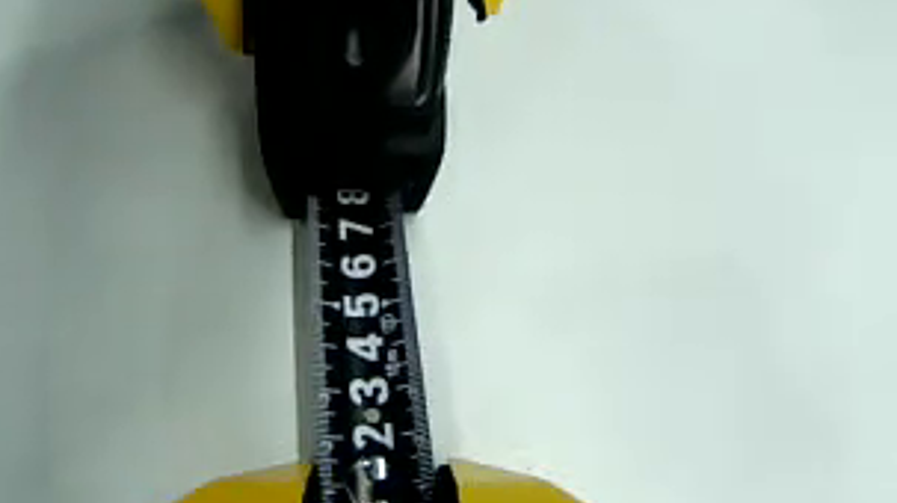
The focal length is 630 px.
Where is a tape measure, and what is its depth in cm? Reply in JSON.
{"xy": [374, 454], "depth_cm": 11.9}
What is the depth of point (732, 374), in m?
0.134
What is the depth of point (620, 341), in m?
0.141
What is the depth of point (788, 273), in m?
0.150
